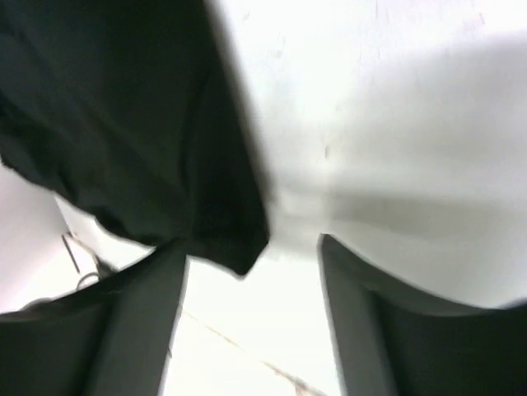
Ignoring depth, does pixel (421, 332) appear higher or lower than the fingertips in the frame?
Pixel (421, 332) is lower in the frame.
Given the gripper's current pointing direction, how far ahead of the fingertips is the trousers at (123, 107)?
68 millimeters more.
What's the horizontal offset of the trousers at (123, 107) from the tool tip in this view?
Probably 70 millimeters left.
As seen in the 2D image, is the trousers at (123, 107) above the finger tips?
Yes.
